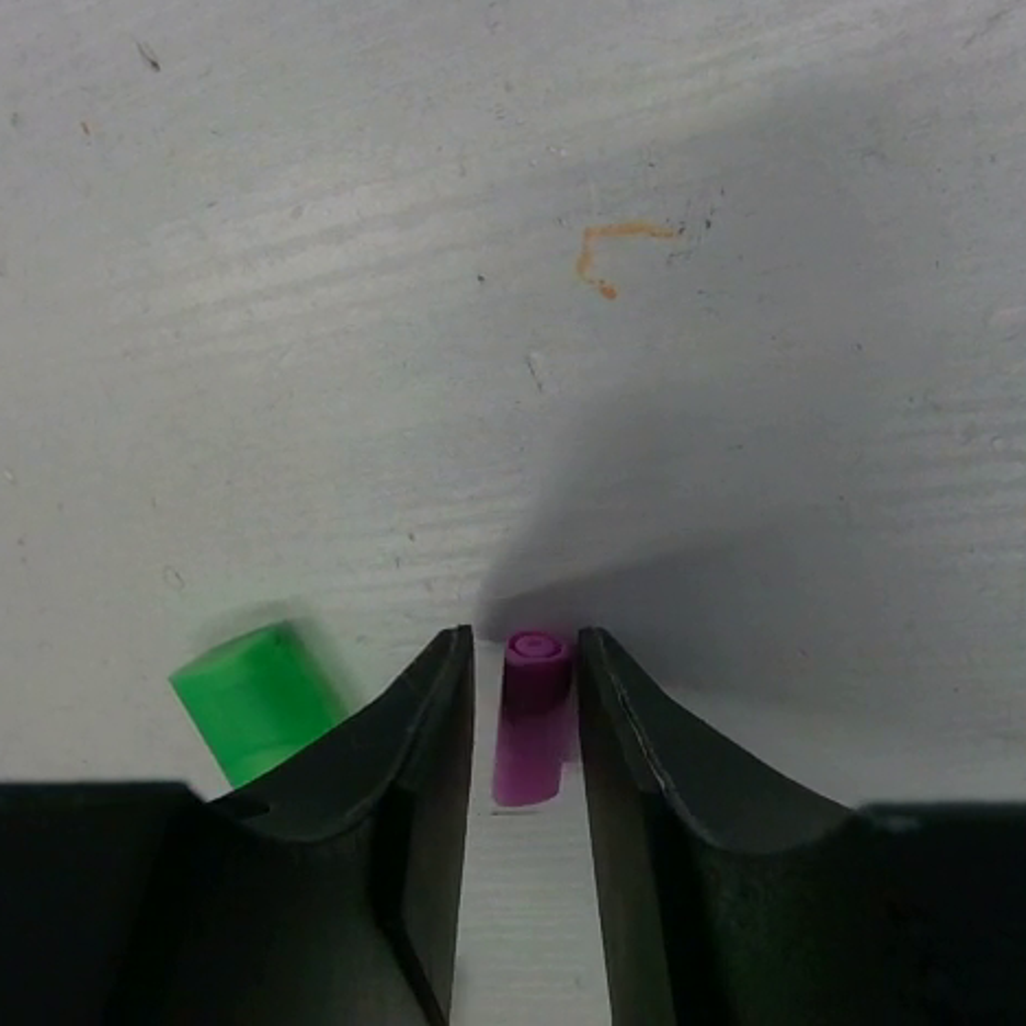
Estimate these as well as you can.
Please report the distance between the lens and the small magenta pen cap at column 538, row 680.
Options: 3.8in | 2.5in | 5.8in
5.8in
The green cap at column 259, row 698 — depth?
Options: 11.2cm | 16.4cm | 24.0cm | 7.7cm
16.4cm
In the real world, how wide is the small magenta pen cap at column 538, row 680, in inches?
0.5in
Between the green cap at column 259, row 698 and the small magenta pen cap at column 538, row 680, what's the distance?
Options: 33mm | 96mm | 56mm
56mm
